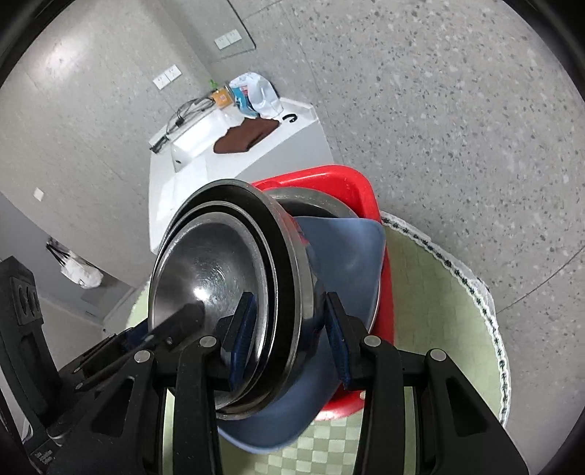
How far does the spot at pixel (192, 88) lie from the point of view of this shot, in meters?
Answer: approximately 1.104 meters
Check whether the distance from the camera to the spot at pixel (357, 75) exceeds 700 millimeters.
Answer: no
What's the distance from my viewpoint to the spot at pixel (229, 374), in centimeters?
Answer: approximately 5.9 centimeters
